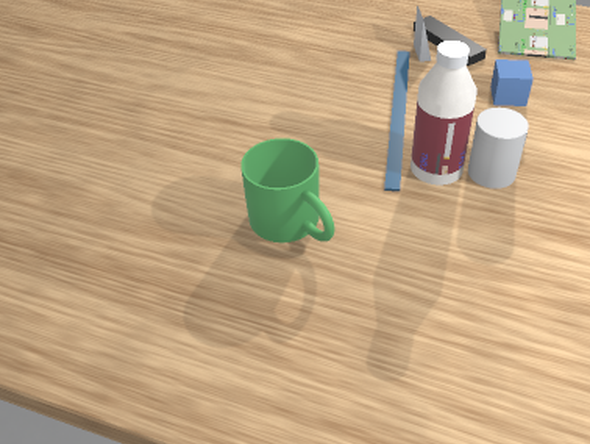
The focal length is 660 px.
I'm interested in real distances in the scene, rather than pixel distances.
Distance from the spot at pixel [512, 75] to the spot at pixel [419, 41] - 0.147 metres
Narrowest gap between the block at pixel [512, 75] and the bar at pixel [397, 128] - 0.105 metres
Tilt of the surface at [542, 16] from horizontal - 22°
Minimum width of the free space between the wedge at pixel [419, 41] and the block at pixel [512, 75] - 0.091 metres
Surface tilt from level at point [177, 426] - 0°
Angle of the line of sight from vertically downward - 44°
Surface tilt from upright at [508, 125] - 90°
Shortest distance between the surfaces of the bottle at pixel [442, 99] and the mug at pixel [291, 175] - 0.116 metres
